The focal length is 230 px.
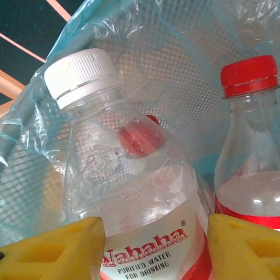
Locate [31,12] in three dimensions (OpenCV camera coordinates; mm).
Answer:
(-125, -149, 272)

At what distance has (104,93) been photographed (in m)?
0.101

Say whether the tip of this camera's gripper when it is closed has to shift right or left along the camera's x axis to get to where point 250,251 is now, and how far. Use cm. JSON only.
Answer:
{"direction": "right", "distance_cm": 2.4}

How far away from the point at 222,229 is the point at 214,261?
0.018 m

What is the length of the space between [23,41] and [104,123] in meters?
0.276

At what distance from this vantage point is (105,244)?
0.301 feet

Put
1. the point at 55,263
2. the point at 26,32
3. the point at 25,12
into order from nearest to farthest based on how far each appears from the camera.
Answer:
the point at 55,263 → the point at 25,12 → the point at 26,32

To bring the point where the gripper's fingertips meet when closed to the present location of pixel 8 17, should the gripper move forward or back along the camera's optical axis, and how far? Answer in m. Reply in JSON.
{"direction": "forward", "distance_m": 0.181}

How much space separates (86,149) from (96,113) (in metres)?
0.016

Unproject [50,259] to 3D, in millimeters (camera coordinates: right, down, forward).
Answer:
(-28, 38, 73)

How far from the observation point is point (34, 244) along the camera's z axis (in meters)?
0.071

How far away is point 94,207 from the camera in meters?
0.092

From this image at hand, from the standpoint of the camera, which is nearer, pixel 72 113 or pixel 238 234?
pixel 238 234

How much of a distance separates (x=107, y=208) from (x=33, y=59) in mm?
315

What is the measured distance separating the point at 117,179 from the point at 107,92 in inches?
1.51

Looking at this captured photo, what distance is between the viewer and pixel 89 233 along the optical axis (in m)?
0.078

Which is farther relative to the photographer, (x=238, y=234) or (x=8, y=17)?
(x=8, y=17)

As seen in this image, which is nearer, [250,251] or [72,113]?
[250,251]

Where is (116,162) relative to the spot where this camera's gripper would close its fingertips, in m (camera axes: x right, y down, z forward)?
(-0.016, -0.026, 0.001)

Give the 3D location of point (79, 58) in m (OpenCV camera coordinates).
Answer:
(-0.026, -0.035, 0.101)

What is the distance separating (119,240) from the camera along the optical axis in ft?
0.290

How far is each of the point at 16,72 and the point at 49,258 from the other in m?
0.347

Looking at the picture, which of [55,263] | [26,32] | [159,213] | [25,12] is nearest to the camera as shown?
[55,263]

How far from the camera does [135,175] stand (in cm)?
9.2

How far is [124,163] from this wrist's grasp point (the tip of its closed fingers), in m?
0.029

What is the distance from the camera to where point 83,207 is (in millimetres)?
93

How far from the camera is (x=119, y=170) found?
0.305 feet
